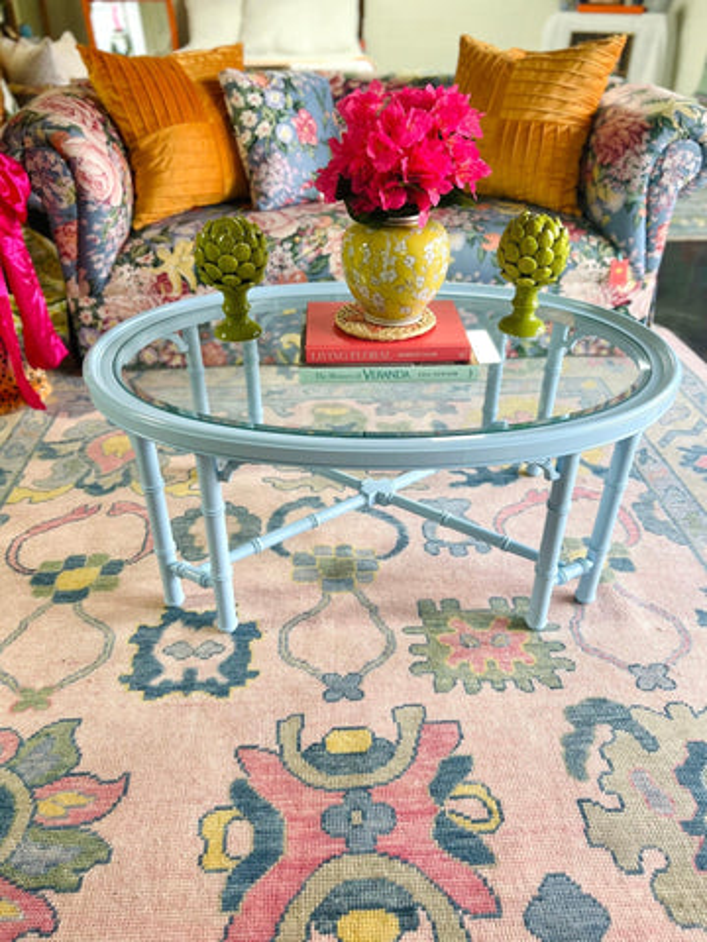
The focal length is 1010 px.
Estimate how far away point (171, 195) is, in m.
2.761
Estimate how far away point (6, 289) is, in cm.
238.9
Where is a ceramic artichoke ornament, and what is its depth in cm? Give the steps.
Location: (531, 265)
Endpoints: (519, 336), (541, 212)
Span in pixels = sqrt((541 - 519)**2 + (336 - 212)**2) = 126 px
True span ~ 22.6 cm
Depth = focal length * true span / span in pixels = 1010 * 22.6 / 126 = 181.2 cm
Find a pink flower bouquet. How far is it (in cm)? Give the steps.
Location: (403, 152)
Endpoints: (317, 183), (480, 124)
Span in pixels = sqrt((480 - 317)**2 + (183 - 124)**2) = 173 px
True span ~ 28.6 cm
Depth = focal length * true span / span in pixels = 1010 * 28.6 / 173 = 167.0 cm
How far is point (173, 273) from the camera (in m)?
2.608
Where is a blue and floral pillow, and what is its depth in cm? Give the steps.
Location: (279, 132)
Endpoints: (271, 71), (291, 205)
Span in pixels = sqrt((291 - 271)**2 + (205 - 71)**2) = 135 px
True span ~ 37.6 cm
Depth = focal length * true span / span in pixels = 1010 * 37.6 / 135 = 281.3 cm
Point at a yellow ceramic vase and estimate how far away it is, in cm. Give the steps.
Location: (395, 267)
Endpoints: (360, 305), (438, 222)
Span in pixels = sqrt((438 - 360)**2 + (305 - 222)**2) = 114 px
True span ~ 19.9 cm
Depth = focal length * true span / span in pixels = 1010 * 19.9 / 114 = 176.3 cm
